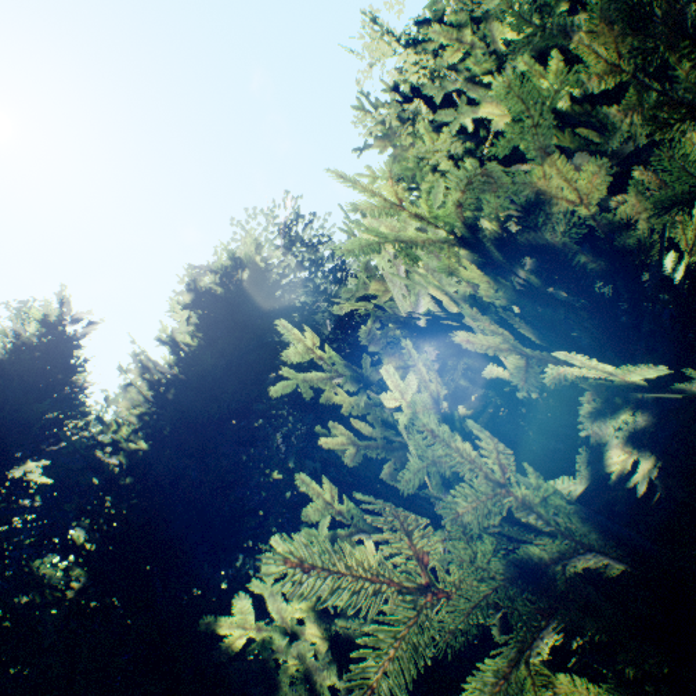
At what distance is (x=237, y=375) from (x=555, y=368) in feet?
35.9

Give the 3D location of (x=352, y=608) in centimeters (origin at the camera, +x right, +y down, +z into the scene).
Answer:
(2, 112, 200)

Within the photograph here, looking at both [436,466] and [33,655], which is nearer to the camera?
[436,466]

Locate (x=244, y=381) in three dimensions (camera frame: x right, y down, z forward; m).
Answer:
(-2.98, 0.91, 12.84)

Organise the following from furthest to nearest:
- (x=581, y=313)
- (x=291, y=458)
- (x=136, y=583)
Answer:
(x=291, y=458), (x=136, y=583), (x=581, y=313)

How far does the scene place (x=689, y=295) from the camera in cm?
388

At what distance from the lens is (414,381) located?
4.79 m

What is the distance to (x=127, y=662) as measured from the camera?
340 inches

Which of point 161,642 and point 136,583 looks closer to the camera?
point 161,642

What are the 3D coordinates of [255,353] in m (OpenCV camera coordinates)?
(-2.62, 0.11, 12.56)

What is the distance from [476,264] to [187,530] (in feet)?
30.0

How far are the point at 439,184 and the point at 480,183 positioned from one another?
84cm

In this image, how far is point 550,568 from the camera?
7.82 feet

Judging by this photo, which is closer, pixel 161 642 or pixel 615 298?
pixel 615 298

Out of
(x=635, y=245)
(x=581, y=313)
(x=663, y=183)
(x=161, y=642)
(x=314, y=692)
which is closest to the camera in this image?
(x=635, y=245)

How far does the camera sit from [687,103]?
376cm

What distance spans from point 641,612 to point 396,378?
9.05 feet

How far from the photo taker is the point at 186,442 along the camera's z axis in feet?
35.7

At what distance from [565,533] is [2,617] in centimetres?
939

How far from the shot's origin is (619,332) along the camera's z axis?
414 centimetres

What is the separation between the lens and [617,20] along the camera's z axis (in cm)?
361

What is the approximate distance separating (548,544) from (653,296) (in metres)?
2.45

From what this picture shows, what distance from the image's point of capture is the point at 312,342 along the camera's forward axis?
7099mm
